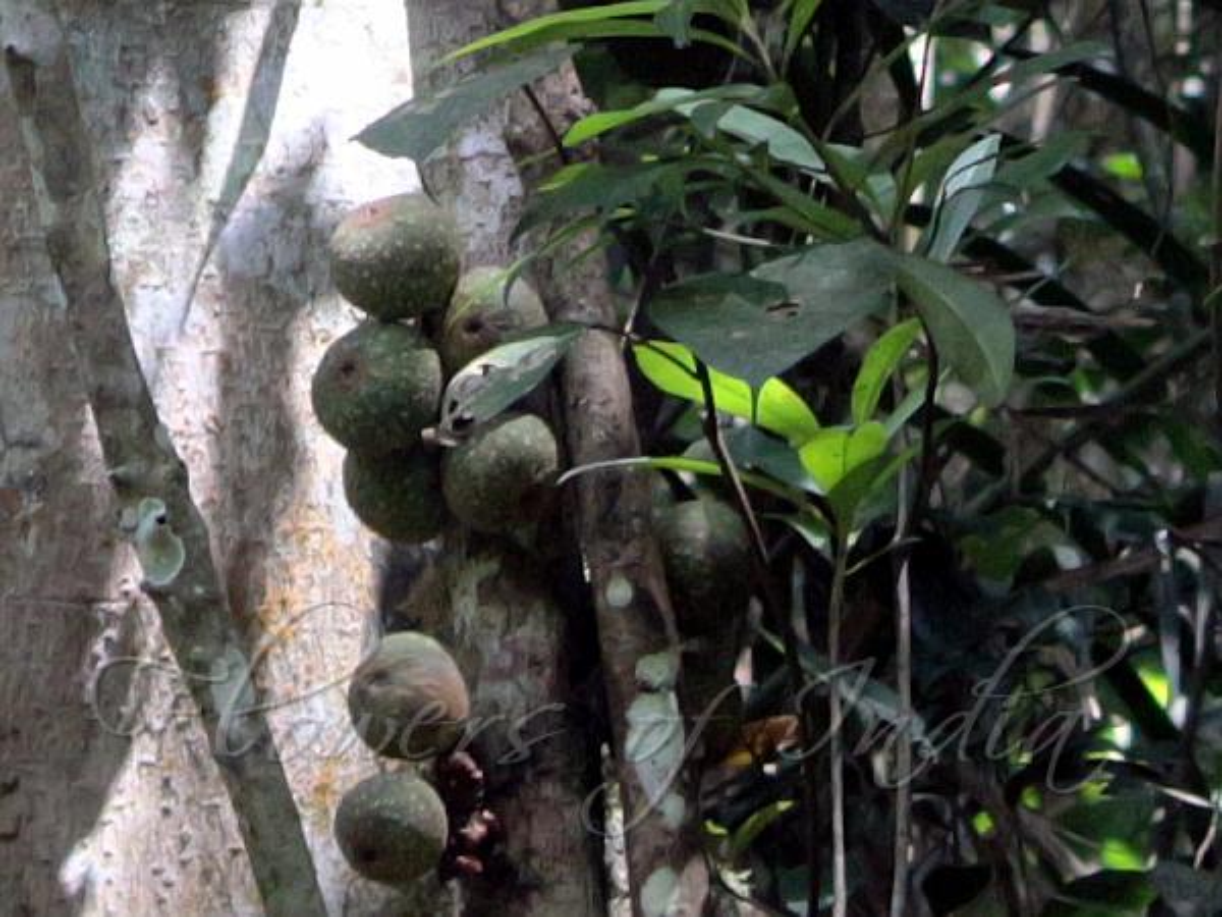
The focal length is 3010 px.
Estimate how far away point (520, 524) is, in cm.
188.5
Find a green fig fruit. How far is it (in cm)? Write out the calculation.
Pixel: (705, 563)
Opposite edges: (695, 500), (715, 628)
Size in the image = sqrt((715 - 695)**2 + (628 - 500)**2) = 130 px
Actual size ~ 8.2 cm
Depth = focal length * actual size / size in the image = 3010 * 8.2 / 130 = 189.9 cm
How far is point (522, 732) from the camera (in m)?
1.880
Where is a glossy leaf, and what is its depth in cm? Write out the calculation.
Pixel: (776, 308)
Opposite edges: (673, 337), (891, 276)
Size in the image = sqrt((891 - 673)**2 + (337 - 276)**2) = 226 px
Actual size ~ 11.9 cm
Depth = focal length * actual size / size in the image = 3010 * 11.9 / 226 = 158.5 cm
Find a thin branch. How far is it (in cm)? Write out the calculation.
Pixel: (779, 620)
Opposite edges: (697, 359), (815, 901)
Size in the image = sqrt((815 - 697)**2 + (901 - 359)**2) = 555 px
Actual size ~ 33.8 cm
Depth = focal length * actual size / size in the image = 3010 * 33.8 / 555 = 183.3 cm
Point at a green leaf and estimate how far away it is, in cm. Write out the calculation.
Pixel: (685, 467)
Opposite edges: (561, 475), (805, 498)
Size in the image = sqrt((805 - 561)**2 + (498 - 475)**2) = 245 px
Actual size ~ 15.2 cm
Depth = focal length * actual size / size in the image = 3010 * 15.2 / 245 = 186.7 cm
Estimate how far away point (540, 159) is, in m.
1.971
